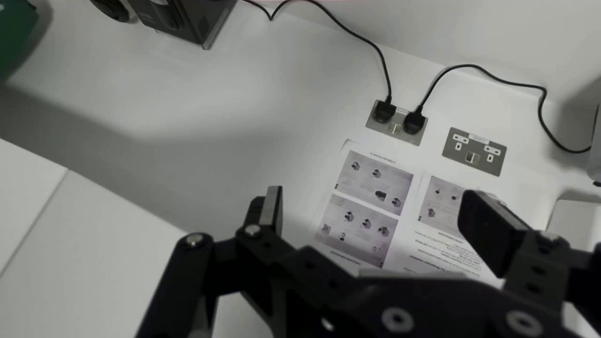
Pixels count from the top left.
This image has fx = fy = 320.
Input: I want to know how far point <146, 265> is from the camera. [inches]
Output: 17.5 in
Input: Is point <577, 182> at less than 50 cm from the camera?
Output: No
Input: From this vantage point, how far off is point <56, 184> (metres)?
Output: 0.485 m
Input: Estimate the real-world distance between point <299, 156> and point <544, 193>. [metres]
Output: 0.601 m
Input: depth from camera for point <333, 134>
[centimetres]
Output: 83.1 cm
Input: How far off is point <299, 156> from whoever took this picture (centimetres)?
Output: 81.5 cm
